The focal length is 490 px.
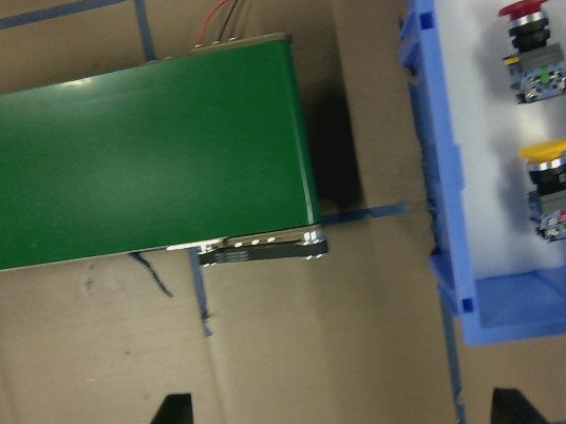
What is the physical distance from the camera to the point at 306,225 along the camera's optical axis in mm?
406

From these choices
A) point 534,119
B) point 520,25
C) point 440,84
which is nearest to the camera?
point 440,84

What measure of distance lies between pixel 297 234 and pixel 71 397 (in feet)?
1.09

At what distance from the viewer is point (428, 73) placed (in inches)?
12.27

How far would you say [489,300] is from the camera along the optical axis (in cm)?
38.6

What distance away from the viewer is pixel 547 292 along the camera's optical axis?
14.87 inches

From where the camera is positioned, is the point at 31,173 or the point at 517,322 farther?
the point at 31,173

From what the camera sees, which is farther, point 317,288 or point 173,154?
point 317,288

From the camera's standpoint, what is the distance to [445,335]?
472 mm

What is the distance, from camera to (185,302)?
0.51 metres

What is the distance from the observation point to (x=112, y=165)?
0.43 metres

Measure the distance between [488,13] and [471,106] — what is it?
0.08 metres

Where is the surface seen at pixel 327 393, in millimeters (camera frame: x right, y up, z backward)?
(46, -187, -497)

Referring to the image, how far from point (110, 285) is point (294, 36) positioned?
310 mm

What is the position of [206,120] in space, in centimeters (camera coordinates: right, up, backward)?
(-6.3, 7.5, -41.0)

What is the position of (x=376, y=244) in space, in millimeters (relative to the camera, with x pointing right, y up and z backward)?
(90, -31, -470)

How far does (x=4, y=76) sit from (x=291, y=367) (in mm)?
411

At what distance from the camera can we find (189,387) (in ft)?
1.70

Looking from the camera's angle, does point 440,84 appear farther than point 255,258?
No

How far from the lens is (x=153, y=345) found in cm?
51.9

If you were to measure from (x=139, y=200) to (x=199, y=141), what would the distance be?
7.3 cm

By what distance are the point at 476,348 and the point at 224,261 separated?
0.855 ft

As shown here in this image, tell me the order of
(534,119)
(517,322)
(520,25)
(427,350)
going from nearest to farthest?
(517,322) < (520,25) < (534,119) < (427,350)
